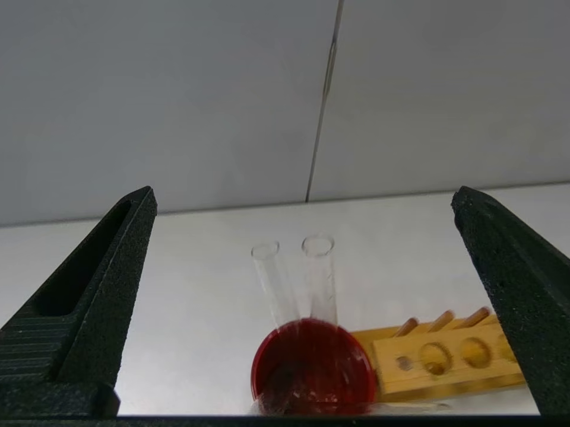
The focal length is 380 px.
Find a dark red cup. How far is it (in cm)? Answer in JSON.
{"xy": [314, 374], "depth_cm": 30.1}
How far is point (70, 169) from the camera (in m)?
0.360
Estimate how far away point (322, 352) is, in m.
0.290
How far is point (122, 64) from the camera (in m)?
0.278
